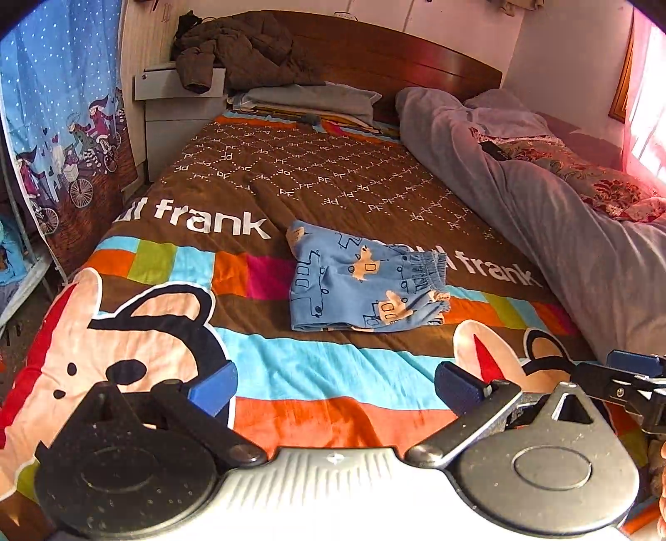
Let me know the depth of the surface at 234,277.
Roughly 41.8cm.
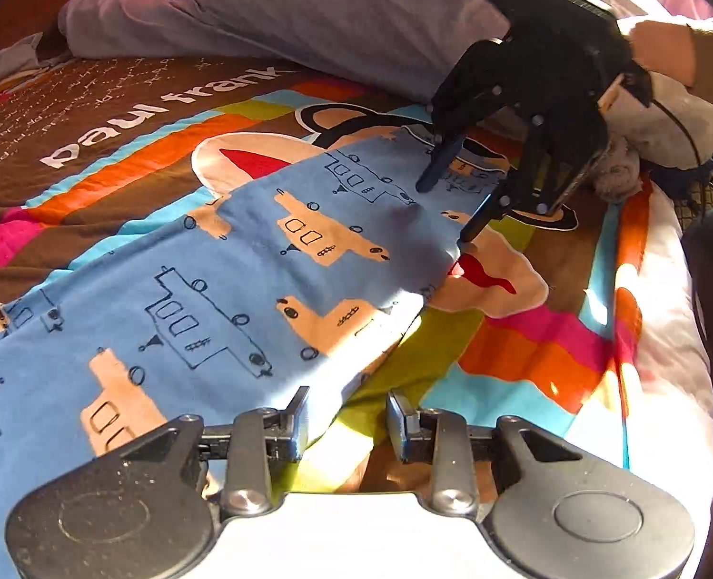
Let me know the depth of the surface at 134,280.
Roughly 19.3cm.
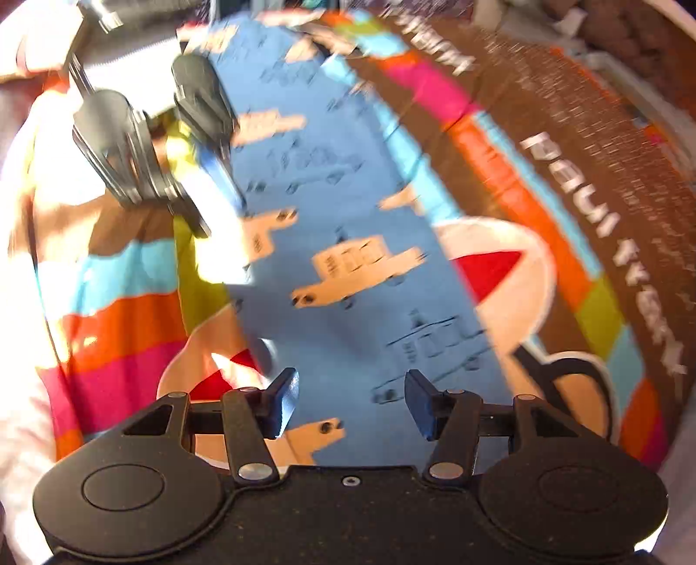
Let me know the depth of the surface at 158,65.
Roughly 16.4cm.
